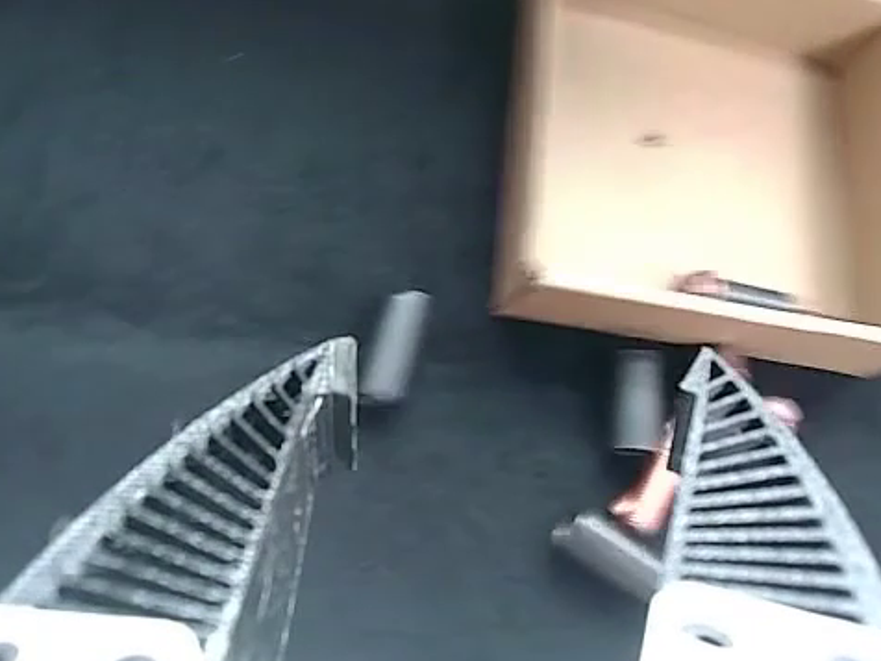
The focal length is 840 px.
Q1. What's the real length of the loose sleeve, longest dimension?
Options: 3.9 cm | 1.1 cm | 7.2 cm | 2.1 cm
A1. 3.9 cm

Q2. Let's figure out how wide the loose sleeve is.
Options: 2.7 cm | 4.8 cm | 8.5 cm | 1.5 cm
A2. 1.5 cm

